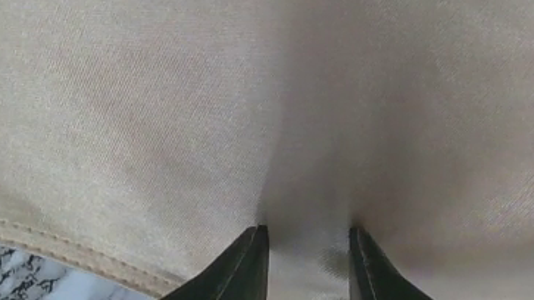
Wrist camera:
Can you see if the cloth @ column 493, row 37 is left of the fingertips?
nope
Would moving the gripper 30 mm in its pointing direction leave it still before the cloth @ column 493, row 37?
nope
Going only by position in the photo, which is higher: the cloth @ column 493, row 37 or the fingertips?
the cloth @ column 493, row 37
